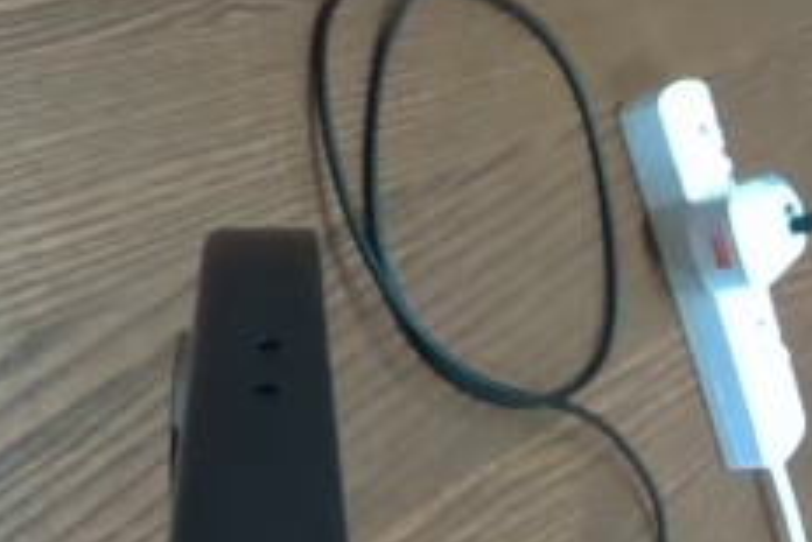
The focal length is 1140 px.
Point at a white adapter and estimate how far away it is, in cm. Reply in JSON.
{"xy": [722, 218], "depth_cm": 55.3}
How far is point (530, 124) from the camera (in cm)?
53.1
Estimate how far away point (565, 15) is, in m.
0.562
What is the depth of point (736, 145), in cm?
67.1
